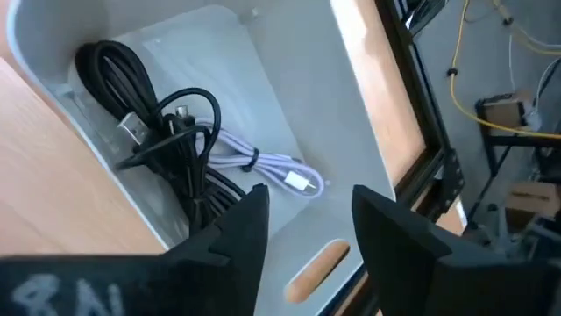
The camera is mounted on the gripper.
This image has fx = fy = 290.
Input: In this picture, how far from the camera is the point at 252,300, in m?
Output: 0.087 meters, roughly.
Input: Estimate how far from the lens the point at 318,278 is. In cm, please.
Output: It's about 25.1 centimeters away.
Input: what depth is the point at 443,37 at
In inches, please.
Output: Depth: 72.3 inches.
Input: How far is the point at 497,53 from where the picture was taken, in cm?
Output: I'd say 229.8 centimeters.
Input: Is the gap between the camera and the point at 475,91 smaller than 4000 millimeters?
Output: Yep
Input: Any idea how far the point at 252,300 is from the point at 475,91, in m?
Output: They're about 2.586 meters apart.
